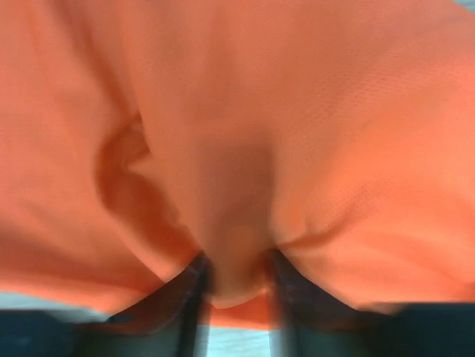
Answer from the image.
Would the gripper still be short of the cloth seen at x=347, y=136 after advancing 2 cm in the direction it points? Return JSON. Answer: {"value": true}
